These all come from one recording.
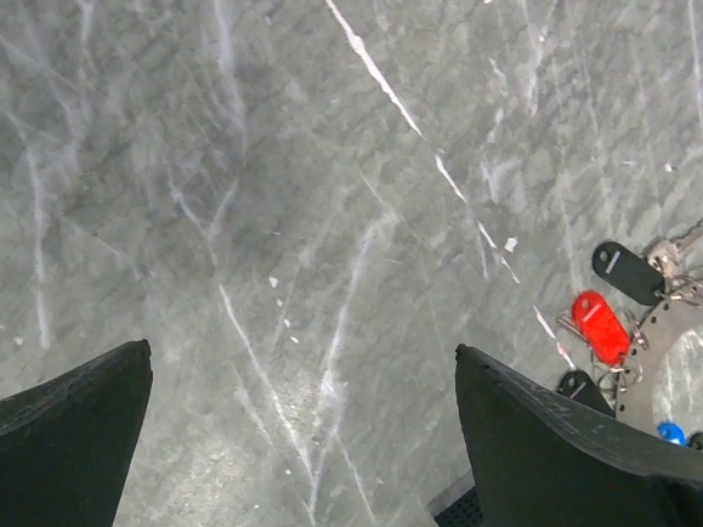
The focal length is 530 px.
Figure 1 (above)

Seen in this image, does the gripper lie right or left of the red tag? left
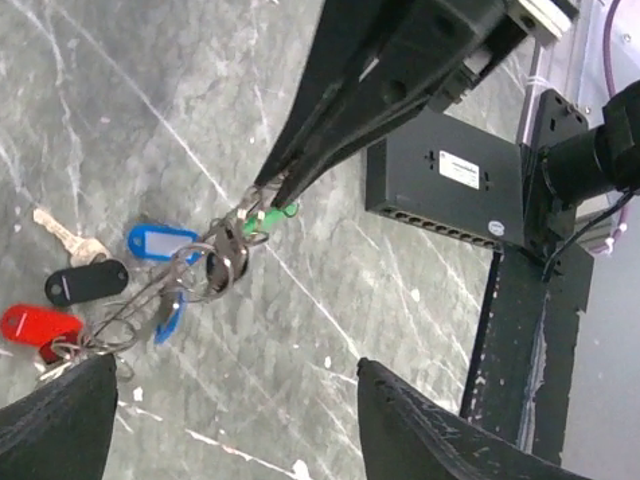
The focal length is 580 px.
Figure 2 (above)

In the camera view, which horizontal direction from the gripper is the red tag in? left
